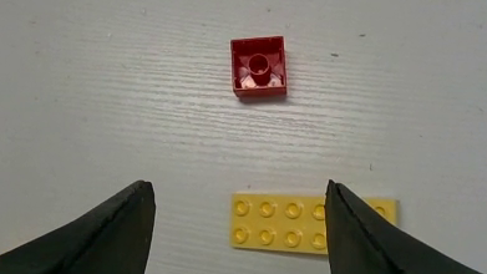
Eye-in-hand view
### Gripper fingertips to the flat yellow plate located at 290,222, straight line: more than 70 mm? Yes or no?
Yes.

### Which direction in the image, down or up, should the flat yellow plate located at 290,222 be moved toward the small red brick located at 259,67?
Up.

